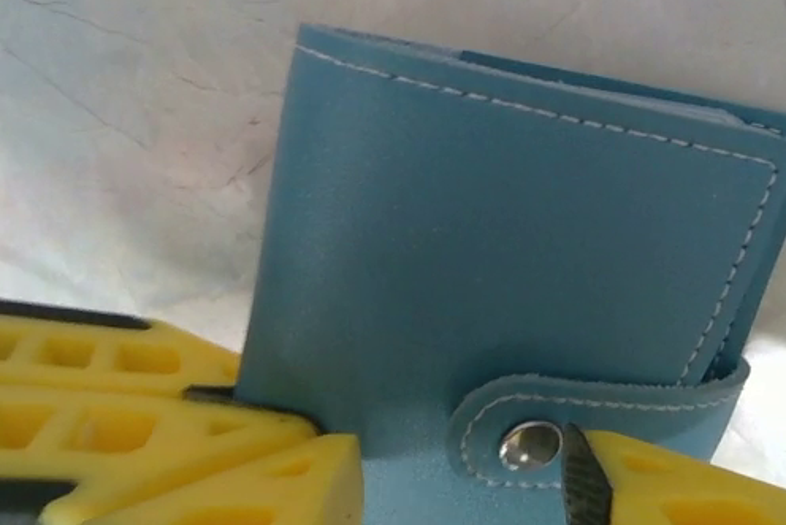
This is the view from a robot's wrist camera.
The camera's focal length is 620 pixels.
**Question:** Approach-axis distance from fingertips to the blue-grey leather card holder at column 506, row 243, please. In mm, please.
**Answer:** 7 millimetres.

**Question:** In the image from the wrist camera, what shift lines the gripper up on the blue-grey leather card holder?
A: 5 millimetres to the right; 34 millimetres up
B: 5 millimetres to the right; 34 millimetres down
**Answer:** A

